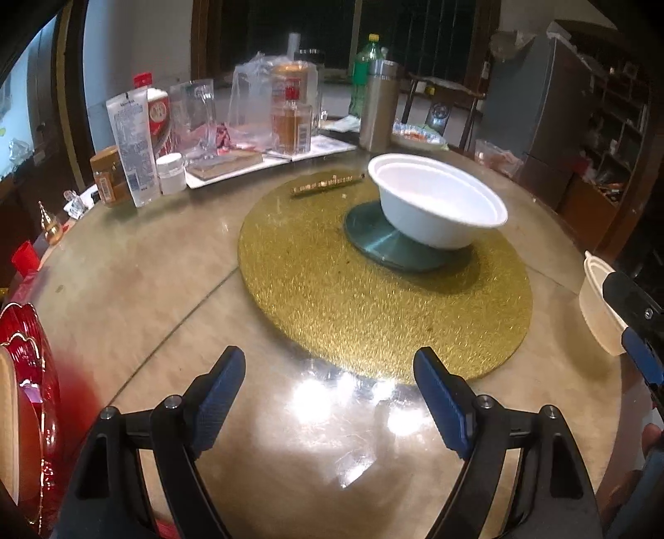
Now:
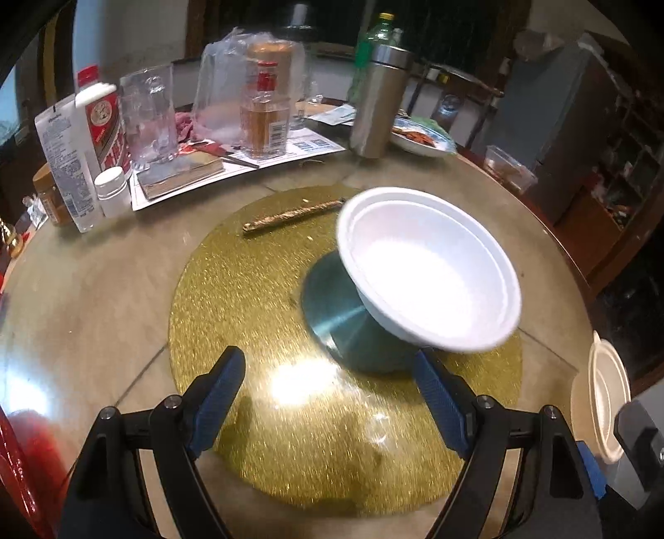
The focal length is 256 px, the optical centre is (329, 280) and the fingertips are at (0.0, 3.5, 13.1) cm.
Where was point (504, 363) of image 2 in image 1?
[514, 278]
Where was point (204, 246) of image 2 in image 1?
[260, 206]
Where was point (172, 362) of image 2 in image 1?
[245, 282]
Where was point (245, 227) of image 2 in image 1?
[293, 191]
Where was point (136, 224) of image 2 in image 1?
[189, 203]
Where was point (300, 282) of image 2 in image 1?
[342, 221]
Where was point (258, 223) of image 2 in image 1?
[302, 188]
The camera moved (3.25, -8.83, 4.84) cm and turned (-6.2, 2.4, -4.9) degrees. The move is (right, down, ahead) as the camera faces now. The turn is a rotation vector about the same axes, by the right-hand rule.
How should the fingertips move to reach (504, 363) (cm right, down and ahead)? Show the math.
In image 1: (514, 278)
Lens distortion: too large to triangulate
Estimated depth: about 18.6 cm
Right of the camera: about 16.2 cm
Down from the camera: about 7.6 cm
From the fingertips = (right, down, depth) - fingertips = (16.2, 7.6, 18.6) - (0.0, 3.5, 13.1) = (16.2, 4.1, 5.5) cm
Would closing now pinch that exact spot? no
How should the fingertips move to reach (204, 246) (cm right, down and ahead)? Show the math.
In image 1: (260, 206)
Lens distortion: small
Without the rotation = (260, 206) rotated by (6.2, -2.4, 4.9) degrees = (254, 167)
Shift in y = 167 - 246 = -79 px
Pixels from centre = 167 - 280 = -113 px
Depth = (focal length * move down - pixels from centre * move ahead) / shift = (256 * (-8.83) - (-113) * 4.84) / (-79) = (-2260.48 - (-546.92)) / (-79) = -1713.56 / (-79) = 21.7 cm
Right of the camera: about -11.7 cm
Down from the camera: about -3.1 cm
From the fingertips = (right, down, depth) - fingertips = (-11.7, -3.1, 21.7) - (0.0, 3.5, 13.1) = (-11.7, -6.6, 8.6) cm
Would closing now pinch that exact spot? no
